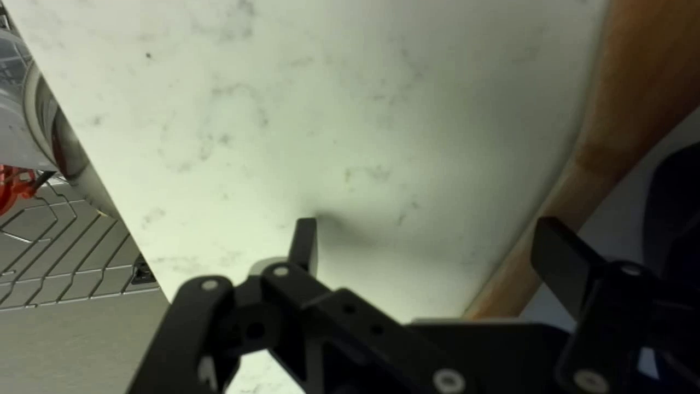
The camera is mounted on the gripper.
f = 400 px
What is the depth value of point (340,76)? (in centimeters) That's 13.8 cm.
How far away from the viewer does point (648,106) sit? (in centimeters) That's 14.2 cm.
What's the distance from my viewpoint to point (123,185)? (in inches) The depth is 6.2 in.
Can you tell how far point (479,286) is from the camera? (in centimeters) Approximately 19.4 cm.
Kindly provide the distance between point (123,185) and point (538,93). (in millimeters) About 161 mm, straight-line.
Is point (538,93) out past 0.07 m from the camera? yes
